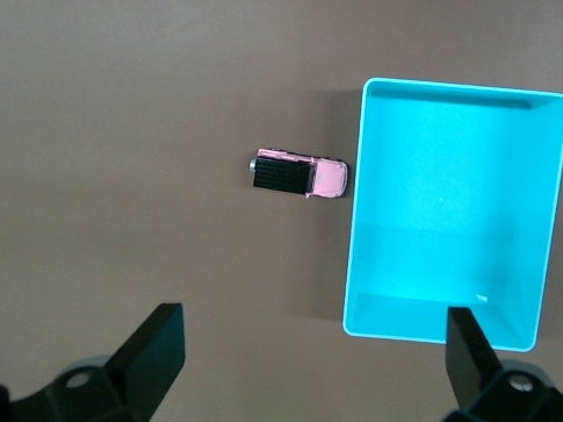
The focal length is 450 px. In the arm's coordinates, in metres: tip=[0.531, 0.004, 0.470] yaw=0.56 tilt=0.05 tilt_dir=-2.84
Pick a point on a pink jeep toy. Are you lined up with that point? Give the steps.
Pink jeep toy: at (280, 170)
Going straight down, the gripper lands at: (355, 160)
Error right in the image ≈ -0.098 m
Error up in the image ≈ -0.008 m
Image right, in the arm's axes = (cos(yaw), sin(yaw)) = (cos(0.56), sin(0.56)) = (0.847, 0.531)
Image up, in the arm's axes = (-sin(yaw), cos(yaw)) = (-0.531, 0.847)
Move = error right × image right + error up × image up = -0.098 × (0.847, 0.531) + (-0.008) × (-0.531, 0.847) = (-0.079, -0.059) m
Goal = tip + move = (0.531, 0.004) + (-0.079, -0.059) = (0.452, -0.055) m
Length of the move = √((-0.079)² + (-0.059)²) = 0.099 m
Lined up (within 0.02 m)? 0.099 ≥ 0.02, so no
